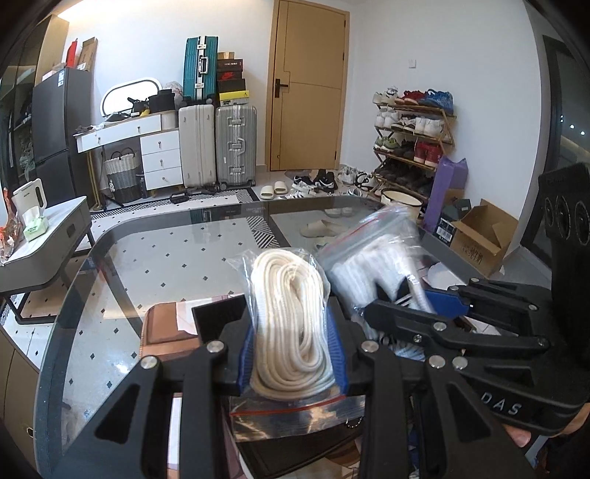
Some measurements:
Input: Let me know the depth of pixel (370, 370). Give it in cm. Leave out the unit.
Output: 7
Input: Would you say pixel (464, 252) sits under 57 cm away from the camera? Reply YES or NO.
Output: NO
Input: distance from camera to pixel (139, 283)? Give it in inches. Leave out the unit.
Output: 10
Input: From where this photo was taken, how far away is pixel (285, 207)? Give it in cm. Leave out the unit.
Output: 52
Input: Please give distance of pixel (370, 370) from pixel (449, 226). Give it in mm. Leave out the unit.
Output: 1469
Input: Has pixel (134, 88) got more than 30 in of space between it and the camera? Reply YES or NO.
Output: YES
